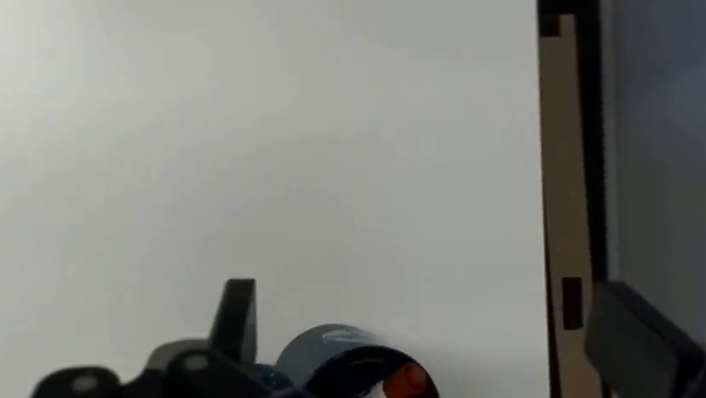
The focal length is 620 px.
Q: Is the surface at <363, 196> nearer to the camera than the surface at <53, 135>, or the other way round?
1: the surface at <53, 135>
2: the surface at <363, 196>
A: 1
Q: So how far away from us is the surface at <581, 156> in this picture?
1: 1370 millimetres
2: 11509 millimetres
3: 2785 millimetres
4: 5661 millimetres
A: 1
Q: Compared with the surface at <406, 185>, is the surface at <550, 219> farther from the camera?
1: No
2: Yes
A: 2
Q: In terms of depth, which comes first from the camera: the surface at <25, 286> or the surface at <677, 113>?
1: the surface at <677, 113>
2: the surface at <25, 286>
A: 2
